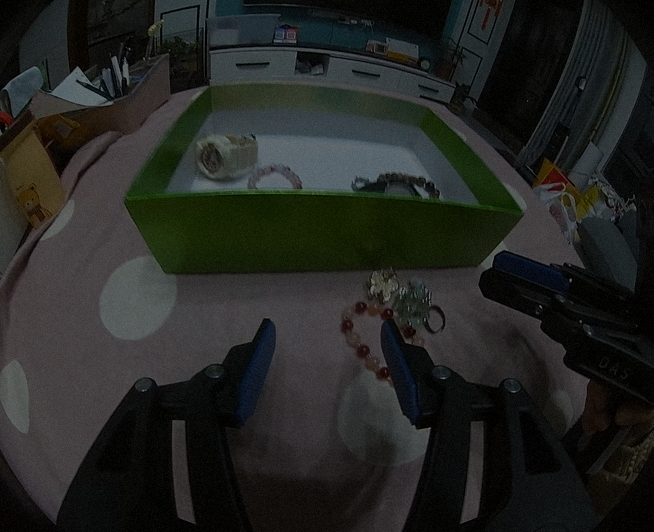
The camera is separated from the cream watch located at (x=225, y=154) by 195 millimetres.
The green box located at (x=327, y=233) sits 145 millimetres from the camera.
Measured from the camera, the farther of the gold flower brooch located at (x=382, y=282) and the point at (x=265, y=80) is the point at (x=265, y=80).
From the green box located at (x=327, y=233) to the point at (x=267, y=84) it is 208 millimetres.
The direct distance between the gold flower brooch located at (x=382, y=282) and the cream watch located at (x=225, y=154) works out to 170 millimetres.
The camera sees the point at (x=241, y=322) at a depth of 149 millimetres.
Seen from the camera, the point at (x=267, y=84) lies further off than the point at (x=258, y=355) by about 133 millimetres.
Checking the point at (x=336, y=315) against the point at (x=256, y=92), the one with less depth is the point at (x=336, y=315).
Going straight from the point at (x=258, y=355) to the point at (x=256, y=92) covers 271 millimetres.
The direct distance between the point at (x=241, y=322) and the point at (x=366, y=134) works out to 272 millimetres.
